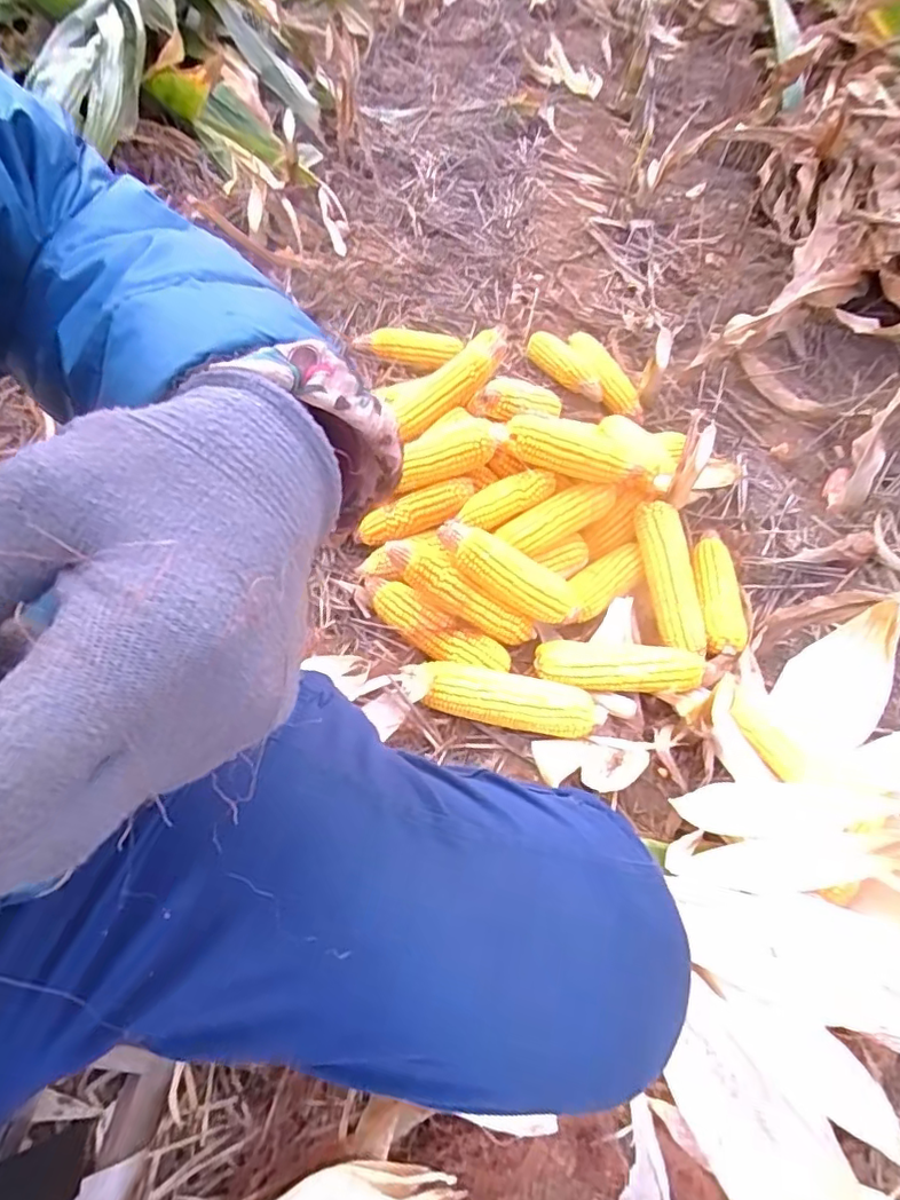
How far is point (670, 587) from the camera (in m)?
0.785
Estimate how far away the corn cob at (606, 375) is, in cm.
107.5
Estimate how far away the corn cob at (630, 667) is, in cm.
74.0
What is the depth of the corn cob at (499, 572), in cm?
72.3
